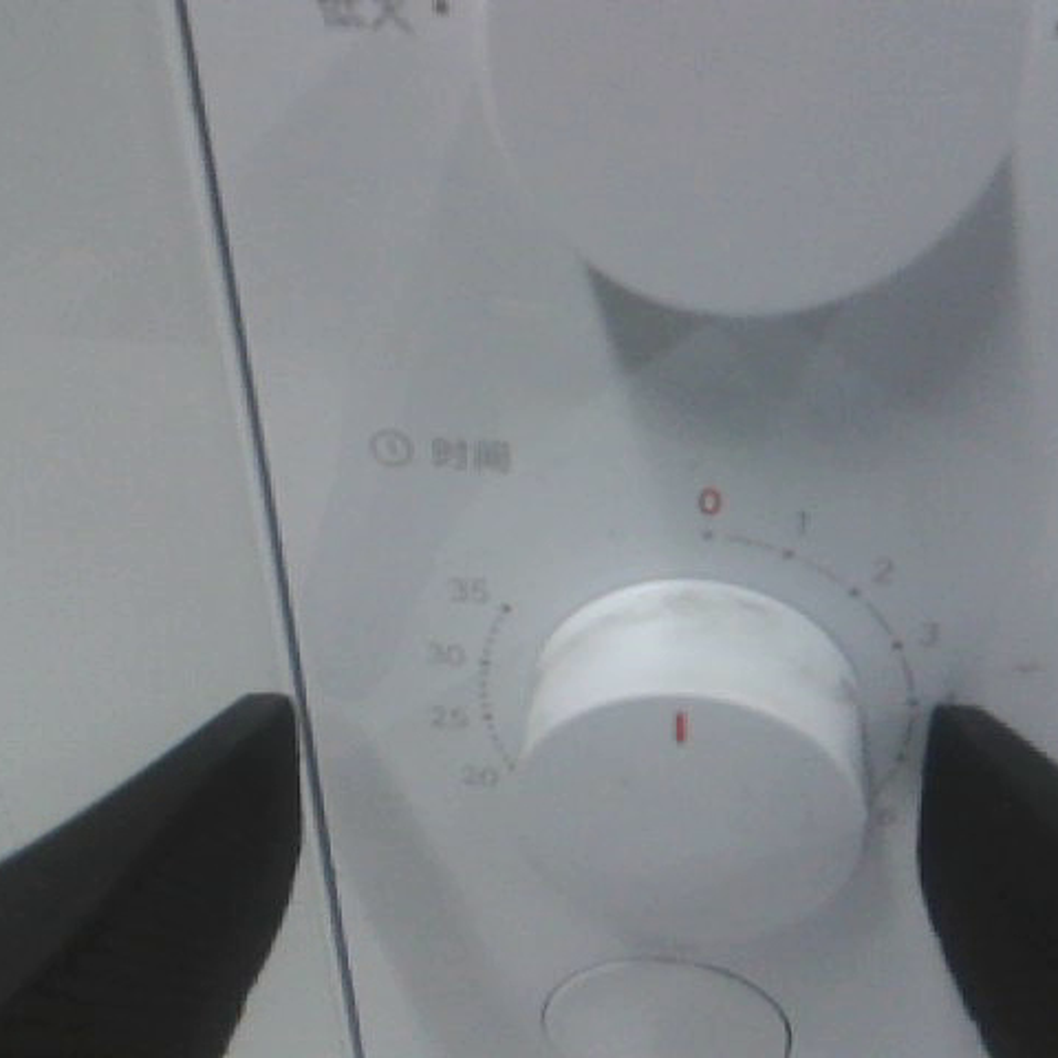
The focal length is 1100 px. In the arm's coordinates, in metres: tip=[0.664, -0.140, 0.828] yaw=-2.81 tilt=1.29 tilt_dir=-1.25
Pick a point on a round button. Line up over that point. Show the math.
Round button: pixel (668, 1019)
Where the gripper would land: (626, 778)
Offset right in the picture ≈ 0.009 m
Offset up in the picture ≈ 0.001 m
Picture right, in the arm's axes = (cos(yaw), sin(yaw)) = (cos(-2.81), sin(-2.81)) = (-0.946, -0.326)
Picture up, in the arm's axes = (-sin(yaw), cos(yaw)) = (0.326, -0.946)
Move = offset right × picture right + offset up × picture up = 0.009 × (-0.946, -0.326) + 0.001 × (0.326, -0.946) = (-0.008, -0.004) m
Goal = tip + move = (0.664, -0.140) + (-0.008, -0.004) = (0.656, -0.144) m
Length of the move = √((-0.008)² + (-0.004)²) = 0.009 m
Lined up already (within 0.02 m)? 0.009 < 0.02, so yes
